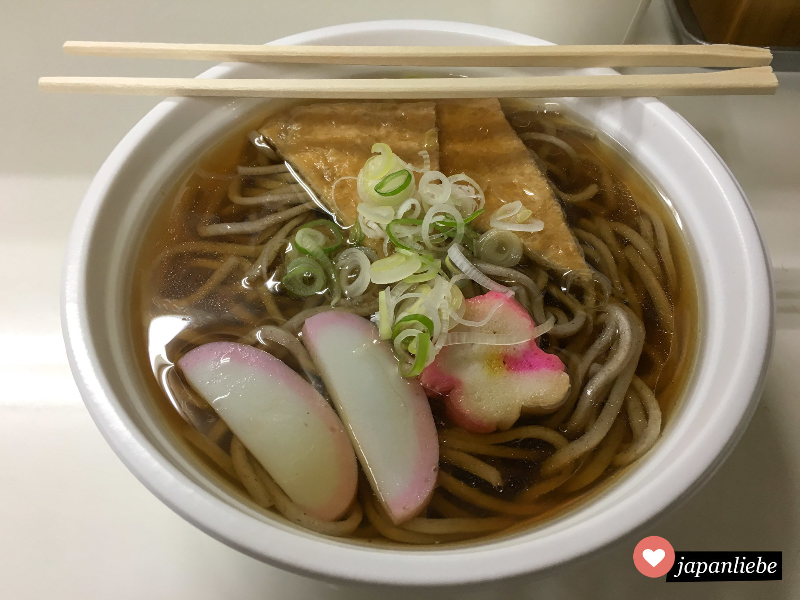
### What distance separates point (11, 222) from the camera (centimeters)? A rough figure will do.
Roughly 25 cm

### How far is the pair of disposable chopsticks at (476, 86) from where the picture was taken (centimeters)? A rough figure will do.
Roughly 20 cm

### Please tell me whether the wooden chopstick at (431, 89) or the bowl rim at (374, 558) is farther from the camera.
The wooden chopstick

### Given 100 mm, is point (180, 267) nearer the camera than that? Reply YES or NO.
NO

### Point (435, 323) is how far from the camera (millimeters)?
Roughly 178 mm

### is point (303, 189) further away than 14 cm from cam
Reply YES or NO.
YES

